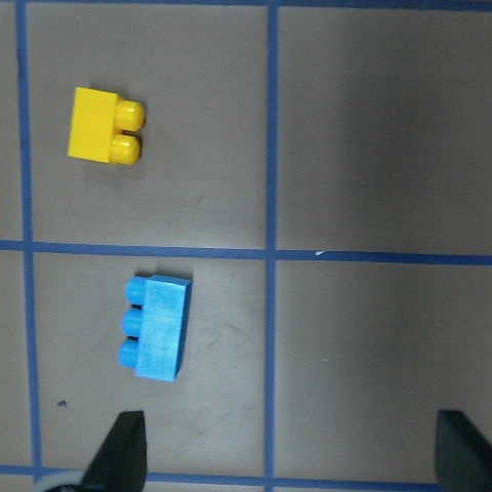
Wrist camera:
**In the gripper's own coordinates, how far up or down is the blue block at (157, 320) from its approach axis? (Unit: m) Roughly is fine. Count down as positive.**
0.04

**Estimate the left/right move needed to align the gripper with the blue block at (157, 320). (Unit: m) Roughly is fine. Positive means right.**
-0.11

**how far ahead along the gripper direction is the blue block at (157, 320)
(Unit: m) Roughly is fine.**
0.28

